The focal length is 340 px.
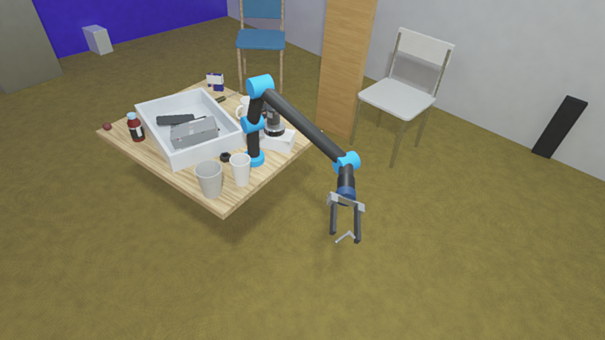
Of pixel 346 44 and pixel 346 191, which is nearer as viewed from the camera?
pixel 346 191

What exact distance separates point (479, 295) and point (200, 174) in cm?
162.0

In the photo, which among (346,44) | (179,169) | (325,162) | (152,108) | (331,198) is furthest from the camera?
(325,162)

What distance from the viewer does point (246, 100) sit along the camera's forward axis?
1.50 meters

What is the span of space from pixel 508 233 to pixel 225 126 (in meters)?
1.89

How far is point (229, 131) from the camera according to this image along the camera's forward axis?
4.768ft

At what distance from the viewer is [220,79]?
165.8 cm

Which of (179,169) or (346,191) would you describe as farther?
(179,169)

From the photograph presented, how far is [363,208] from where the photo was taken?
3.218ft

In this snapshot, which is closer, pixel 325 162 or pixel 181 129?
pixel 181 129

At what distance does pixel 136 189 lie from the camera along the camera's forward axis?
7.510 feet

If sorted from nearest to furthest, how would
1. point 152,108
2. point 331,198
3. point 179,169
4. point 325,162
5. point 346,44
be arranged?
point 331,198 → point 179,169 → point 152,108 → point 346,44 → point 325,162

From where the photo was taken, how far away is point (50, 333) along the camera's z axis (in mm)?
1590

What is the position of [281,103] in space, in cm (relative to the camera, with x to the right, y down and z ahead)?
(-6.2, -20.1, 103.8)

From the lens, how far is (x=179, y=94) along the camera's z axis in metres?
1.51

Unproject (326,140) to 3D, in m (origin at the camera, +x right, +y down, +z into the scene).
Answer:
(0.075, -0.091, 1.067)

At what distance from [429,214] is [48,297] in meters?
2.20

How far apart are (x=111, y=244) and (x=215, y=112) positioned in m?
1.08

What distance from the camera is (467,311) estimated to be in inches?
70.33

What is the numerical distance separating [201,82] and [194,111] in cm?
27.7

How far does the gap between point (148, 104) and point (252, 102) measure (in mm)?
620

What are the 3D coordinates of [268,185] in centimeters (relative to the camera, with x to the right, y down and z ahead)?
(-23.7, 11.0, 238.7)

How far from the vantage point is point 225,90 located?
171.1cm
